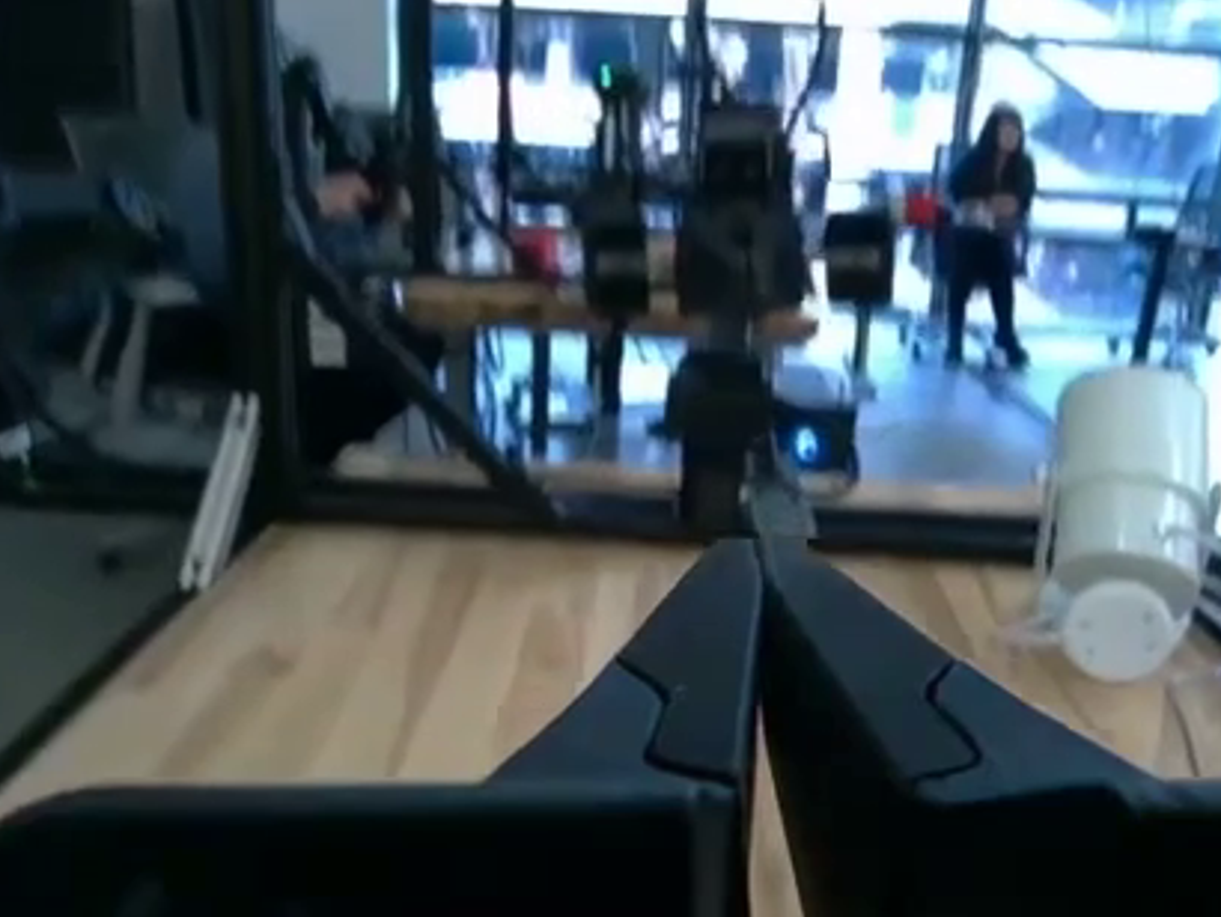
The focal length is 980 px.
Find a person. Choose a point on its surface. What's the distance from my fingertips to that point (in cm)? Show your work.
Where the fingertips would meet: pixel (773, 596), depth ≈ 10.9 cm
Person: pixel (1002, 180), depth ≈ 434.0 cm
Forward = object depth - fingertip depth = 434.0 - 10.9 = 423.1 cm
Right of the fingertips ≈ 143.3 cm
Down from the fingertips ≈ -113.9 cm
Total distance = √(forward² + right² + down²) = √(423.1² + 143.3² + (-113.9)²) = 461.0 cm
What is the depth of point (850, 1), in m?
4.249
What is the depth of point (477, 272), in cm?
204.2
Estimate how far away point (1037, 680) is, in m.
0.632
